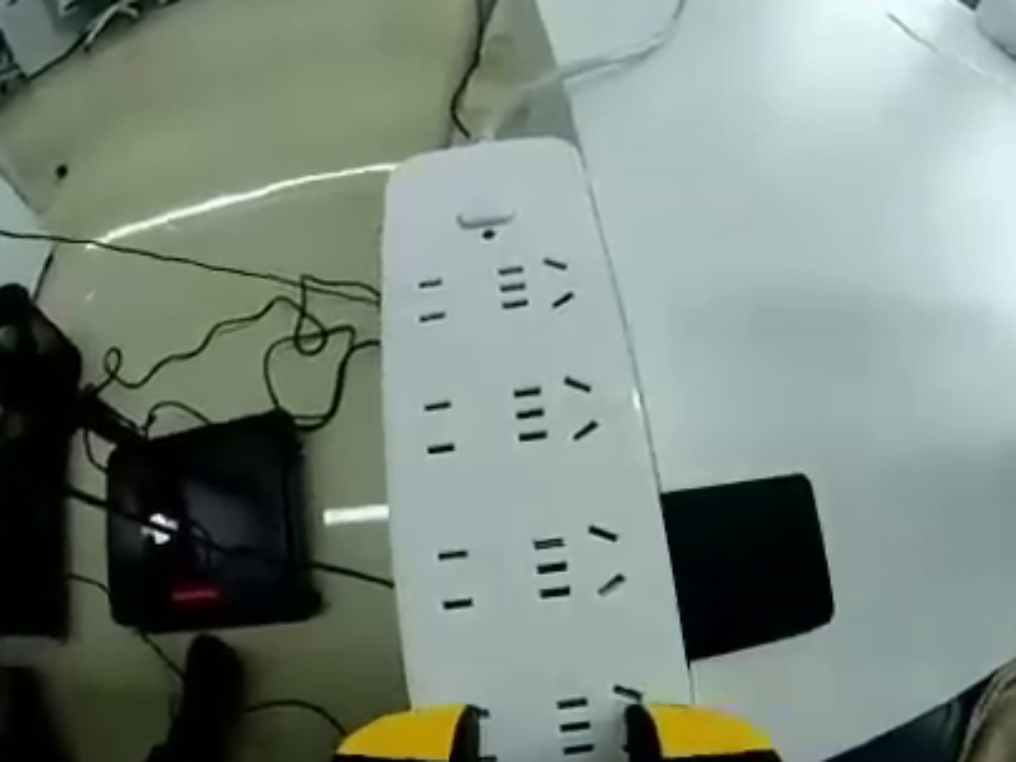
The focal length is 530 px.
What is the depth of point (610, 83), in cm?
21.5
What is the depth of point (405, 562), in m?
0.134
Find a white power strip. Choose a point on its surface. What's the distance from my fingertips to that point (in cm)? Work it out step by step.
Where the fingertips would meet: pixel (534, 665), depth: about 12.4 cm
White power strip: pixel (523, 495), depth: about 13.8 cm
Forward = object depth - fingertip depth = 13.8 - 12.4 = 1.4 cm
Right of the fingertips: about -0.3 cm
Down from the fingertips: about -4.2 cm
Distance = sqrt(forward^2 + right^2 + down^2) = sqrt(1.4^2 + (-0.3)^2 + (-4.2)^2) = 4.4 cm
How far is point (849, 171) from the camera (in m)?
0.216
